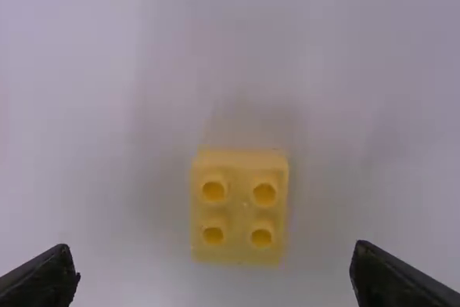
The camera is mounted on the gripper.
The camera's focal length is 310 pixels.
What left-right shift would put the TCP in line with the loose yellow block at pixel [239, 207] (millimeters)? Answer in a sentence.
The side offset from the fingertips to the loose yellow block at pixel [239, 207] works out to 9 millimeters to the right.
How far past the fingertips, in the pointing direction, is the loose yellow block at pixel [239, 207] (millimeters)? Answer in a sentence.
Projected onto the approach axis, the distance from the fingertips to the loose yellow block at pixel [239, 207] comes to 11 millimeters.
Before grasping, in my camera's picture, do I need to go up or down to point straight at the loose yellow block at pixel [239, 207]? Answer in a sentence.
To line up on the loose yellow block at pixel [239, 207], the camera view shows the gripper should go up.
